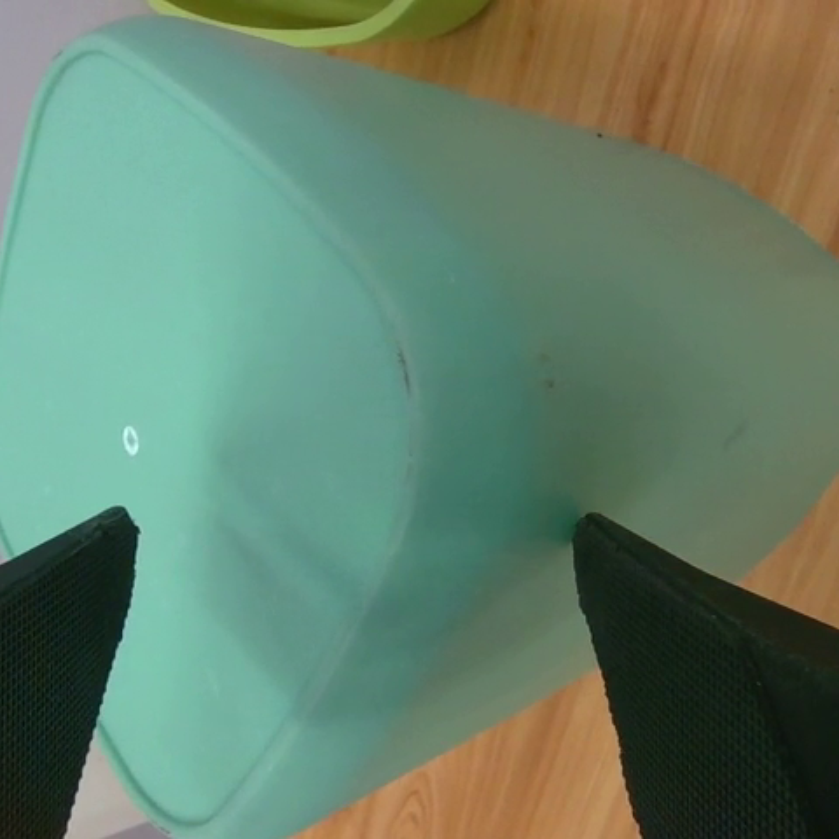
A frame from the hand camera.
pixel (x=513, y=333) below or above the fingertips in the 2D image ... Above.
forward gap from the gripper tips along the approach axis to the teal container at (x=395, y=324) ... 1.3 cm.
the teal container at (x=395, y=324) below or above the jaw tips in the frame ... Above.
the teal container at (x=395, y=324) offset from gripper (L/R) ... 0.7 cm to the right.
